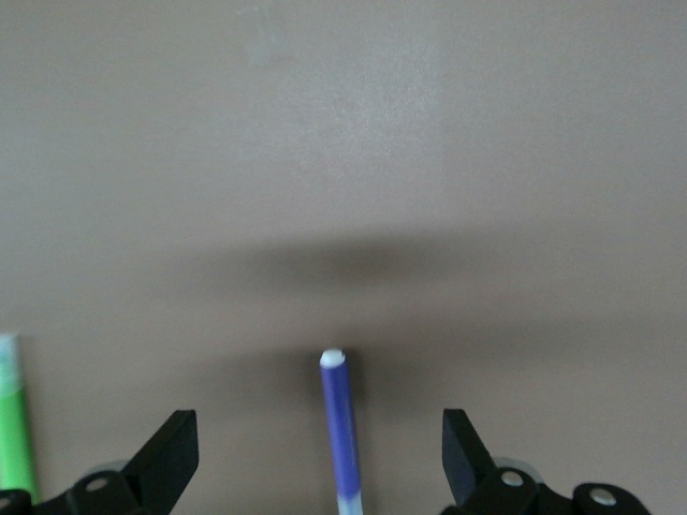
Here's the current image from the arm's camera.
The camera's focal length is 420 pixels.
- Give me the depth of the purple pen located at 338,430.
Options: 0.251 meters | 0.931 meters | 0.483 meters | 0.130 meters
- 0.251 meters
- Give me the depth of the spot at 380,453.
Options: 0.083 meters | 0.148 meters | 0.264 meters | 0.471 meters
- 0.264 meters
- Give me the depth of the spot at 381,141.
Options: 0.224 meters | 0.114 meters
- 0.224 meters
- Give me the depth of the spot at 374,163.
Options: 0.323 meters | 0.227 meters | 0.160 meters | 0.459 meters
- 0.227 meters
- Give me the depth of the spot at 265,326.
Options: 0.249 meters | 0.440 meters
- 0.249 meters
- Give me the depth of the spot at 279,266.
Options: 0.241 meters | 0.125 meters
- 0.241 meters
